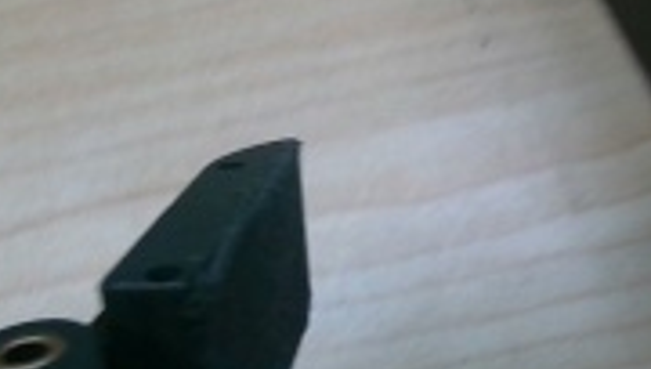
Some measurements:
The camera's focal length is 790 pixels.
Estimate depth: point (193, 34). -> 7.5 inches
Is the camera more than 10 inches away from point (305, 164)? Return a boolean. -> false
Guess how far point (23, 305) is from the lens. -> 6.3 inches
depth check: point (41, 146) beyond point (153, 276)? Return a boolean. -> true
Which object, point (349, 106) or point (179, 356), has more distance to the camera? -> point (349, 106)
Measure how far point (349, 106) and point (23, 305) are from each other. -> 2.9 inches
Find the distance between point (179, 356) and point (41, 146). -> 4.6 inches
